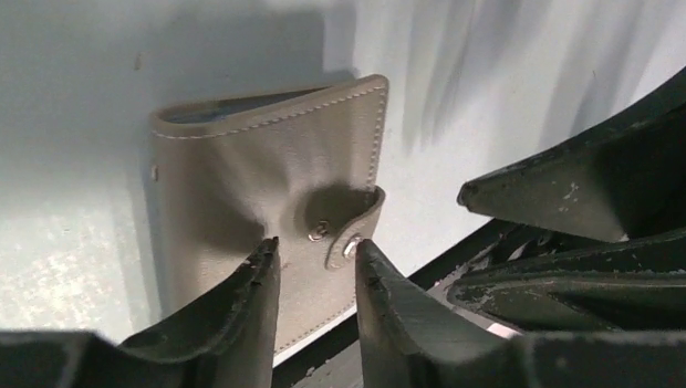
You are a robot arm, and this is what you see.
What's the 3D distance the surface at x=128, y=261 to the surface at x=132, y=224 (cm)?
1.3 centimetres

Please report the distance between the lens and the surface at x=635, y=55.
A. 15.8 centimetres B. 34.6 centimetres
B

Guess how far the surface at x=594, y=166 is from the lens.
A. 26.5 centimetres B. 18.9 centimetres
B

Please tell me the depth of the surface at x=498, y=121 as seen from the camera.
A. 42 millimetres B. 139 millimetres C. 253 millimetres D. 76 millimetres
C

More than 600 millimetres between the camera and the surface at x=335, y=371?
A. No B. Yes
A

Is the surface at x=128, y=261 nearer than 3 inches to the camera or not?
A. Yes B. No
B

